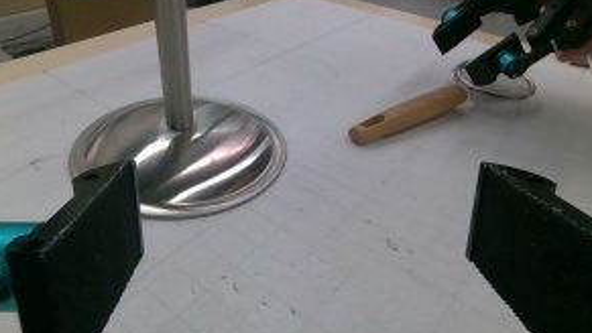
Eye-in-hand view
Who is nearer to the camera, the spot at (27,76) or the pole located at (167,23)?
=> The pole located at (167,23) is nearer.
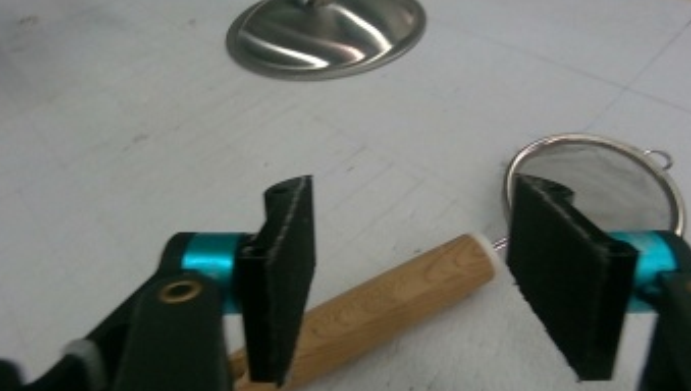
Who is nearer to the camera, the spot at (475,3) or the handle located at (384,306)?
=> The handle located at (384,306) is nearer.
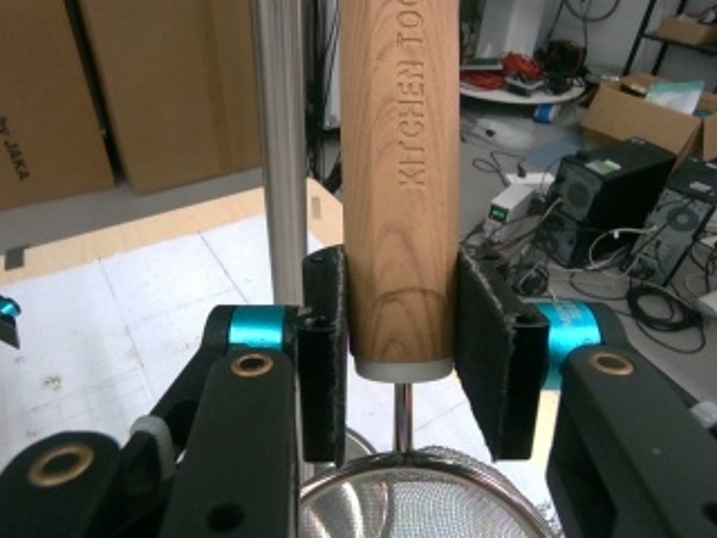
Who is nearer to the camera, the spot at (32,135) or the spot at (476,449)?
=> The spot at (476,449) is nearer.
